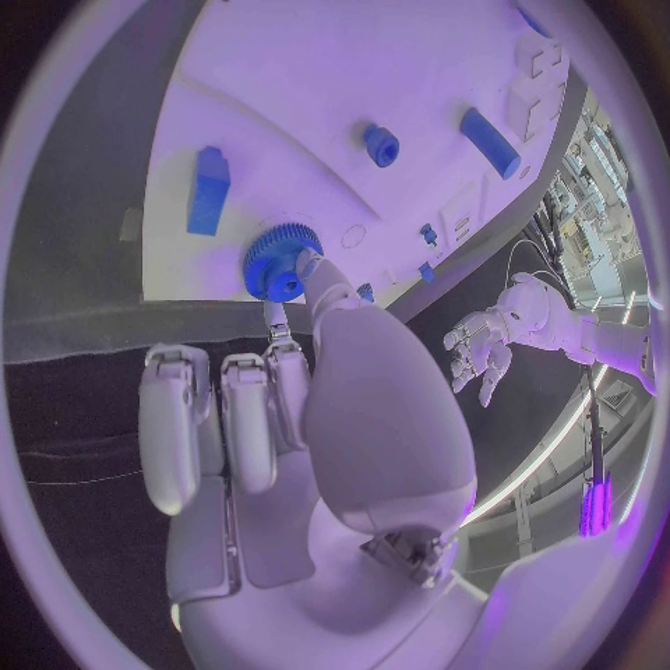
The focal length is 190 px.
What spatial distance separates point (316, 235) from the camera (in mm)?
125

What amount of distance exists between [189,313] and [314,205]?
0.417ft

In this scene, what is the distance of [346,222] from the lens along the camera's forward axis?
0.133 meters

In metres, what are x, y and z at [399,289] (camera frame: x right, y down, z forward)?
(0.132, -0.067, 0.330)

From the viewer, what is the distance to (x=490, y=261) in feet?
1.736

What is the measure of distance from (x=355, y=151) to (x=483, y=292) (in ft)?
2.523

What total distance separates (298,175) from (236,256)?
58mm

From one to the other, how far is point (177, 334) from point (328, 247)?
0.157 metres

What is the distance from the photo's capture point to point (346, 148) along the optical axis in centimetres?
7.1

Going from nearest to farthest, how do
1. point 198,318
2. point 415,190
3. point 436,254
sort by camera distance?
point 415,190, point 198,318, point 436,254

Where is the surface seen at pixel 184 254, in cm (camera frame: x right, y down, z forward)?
(-8.6, -3.8, 8.9)

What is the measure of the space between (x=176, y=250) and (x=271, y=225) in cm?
5.9

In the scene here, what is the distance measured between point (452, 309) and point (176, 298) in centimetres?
83.7

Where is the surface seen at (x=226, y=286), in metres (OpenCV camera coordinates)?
(-0.079, -0.030, 0.131)

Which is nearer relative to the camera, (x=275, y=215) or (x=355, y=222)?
(x=275, y=215)

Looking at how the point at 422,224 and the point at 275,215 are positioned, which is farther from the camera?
the point at 422,224

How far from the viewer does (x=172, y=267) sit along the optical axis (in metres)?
0.090

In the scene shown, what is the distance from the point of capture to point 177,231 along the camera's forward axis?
75 millimetres

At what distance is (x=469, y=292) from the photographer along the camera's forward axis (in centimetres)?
60.7

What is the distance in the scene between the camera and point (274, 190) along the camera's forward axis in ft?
0.288

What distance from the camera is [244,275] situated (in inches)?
4.74

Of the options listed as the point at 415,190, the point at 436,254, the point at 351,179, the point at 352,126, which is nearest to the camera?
the point at 352,126

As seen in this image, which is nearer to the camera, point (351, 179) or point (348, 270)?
point (351, 179)
